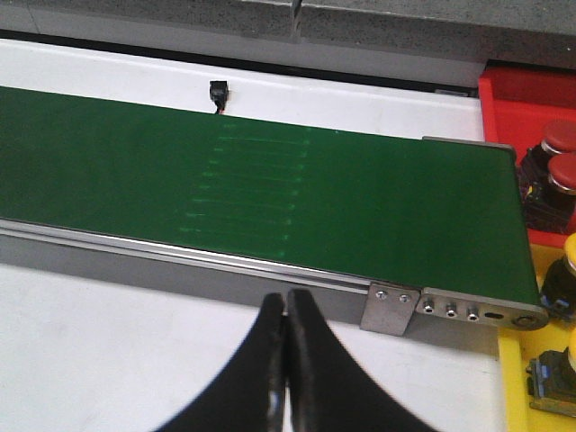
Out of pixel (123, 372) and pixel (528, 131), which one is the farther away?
pixel (528, 131)
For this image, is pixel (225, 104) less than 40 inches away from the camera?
Yes.
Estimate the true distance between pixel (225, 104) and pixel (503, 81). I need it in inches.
12.6
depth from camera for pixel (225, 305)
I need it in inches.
14.3
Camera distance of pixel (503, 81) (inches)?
19.9
